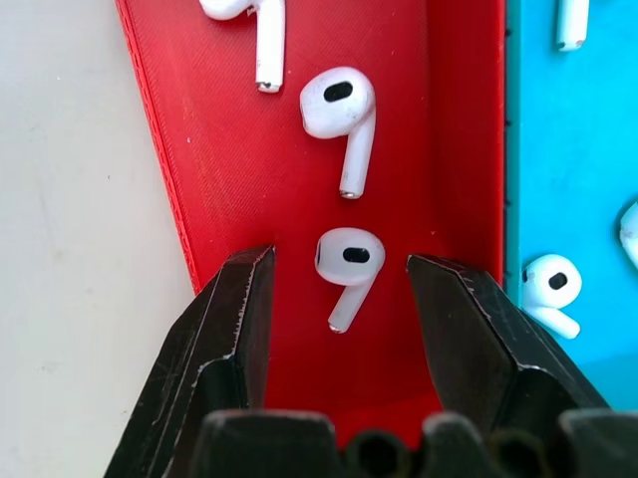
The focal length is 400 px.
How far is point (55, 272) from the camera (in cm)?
10.4
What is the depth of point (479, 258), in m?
0.087
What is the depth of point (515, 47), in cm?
6.8
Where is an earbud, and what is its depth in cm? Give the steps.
Pixel: (337, 99)
Edge pixels: (308, 132), (373, 132)
Apparent size = 373 − 308 = 65 px
True size ≈ 1.5 cm
Distance = focal length × true size / apparent size = 400 × 1.5 / 65 = 9.2 cm
